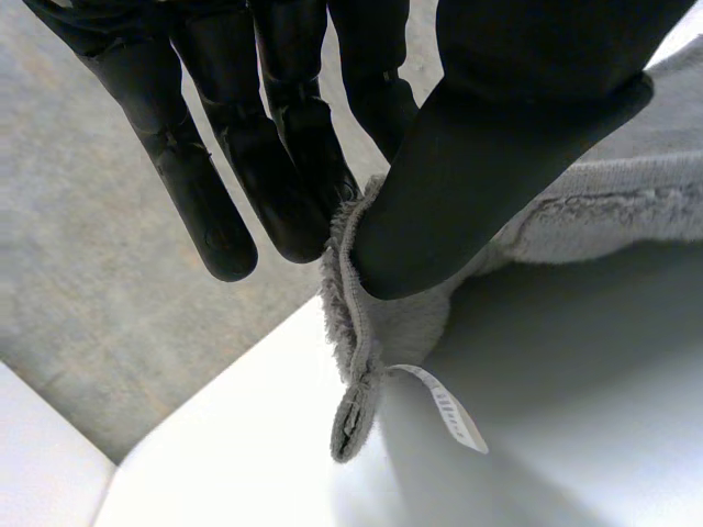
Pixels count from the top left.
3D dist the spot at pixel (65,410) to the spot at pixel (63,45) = 46 cm
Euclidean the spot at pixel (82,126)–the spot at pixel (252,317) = 33 cm
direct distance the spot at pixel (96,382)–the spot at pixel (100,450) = 9 cm
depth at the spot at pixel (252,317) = 62 cm
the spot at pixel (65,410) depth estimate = 56 cm
